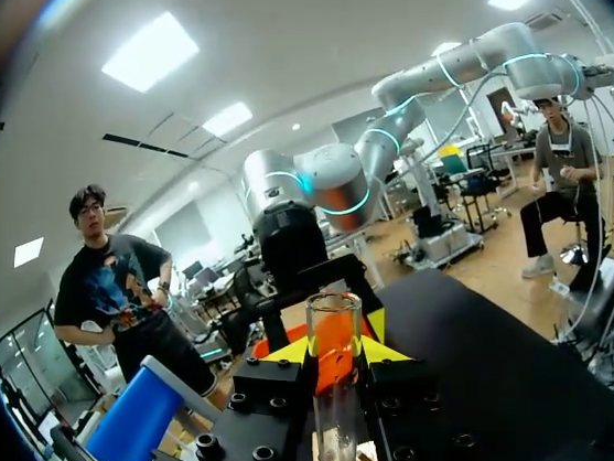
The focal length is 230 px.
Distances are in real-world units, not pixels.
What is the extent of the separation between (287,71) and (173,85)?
1.344m

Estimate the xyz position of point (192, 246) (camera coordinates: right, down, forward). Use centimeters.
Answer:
(-294.7, 35.2, 548.7)

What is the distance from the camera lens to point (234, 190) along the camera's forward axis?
524.3cm

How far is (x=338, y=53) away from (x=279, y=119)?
1.530 m

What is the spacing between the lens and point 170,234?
544.8 centimetres

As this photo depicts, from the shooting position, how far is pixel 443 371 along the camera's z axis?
294mm

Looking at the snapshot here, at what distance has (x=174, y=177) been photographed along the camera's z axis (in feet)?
11.802

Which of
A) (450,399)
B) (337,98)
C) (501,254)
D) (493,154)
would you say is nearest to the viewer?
(450,399)

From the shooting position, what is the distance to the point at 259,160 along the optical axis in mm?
407

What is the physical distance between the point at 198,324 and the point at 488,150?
4127mm

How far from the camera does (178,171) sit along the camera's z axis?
346.9cm

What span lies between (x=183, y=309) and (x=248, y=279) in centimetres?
95.6

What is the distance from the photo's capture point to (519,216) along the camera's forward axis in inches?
74.92

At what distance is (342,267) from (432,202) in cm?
235.4

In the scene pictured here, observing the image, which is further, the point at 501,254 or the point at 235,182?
the point at 235,182

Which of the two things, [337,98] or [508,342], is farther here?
[337,98]

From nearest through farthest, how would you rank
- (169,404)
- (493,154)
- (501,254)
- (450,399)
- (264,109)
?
(169,404) < (450,399) < (501,254) < (493,154) < (264,109)

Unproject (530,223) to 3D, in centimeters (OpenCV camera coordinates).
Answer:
(148.1, -9.3, 103.1)

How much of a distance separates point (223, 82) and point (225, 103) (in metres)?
0.457

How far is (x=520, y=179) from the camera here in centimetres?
288.9

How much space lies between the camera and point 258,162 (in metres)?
0.403

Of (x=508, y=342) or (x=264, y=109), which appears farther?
(x=264, y=109)

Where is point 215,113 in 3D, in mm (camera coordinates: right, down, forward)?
(-1166, -1471, 2505)
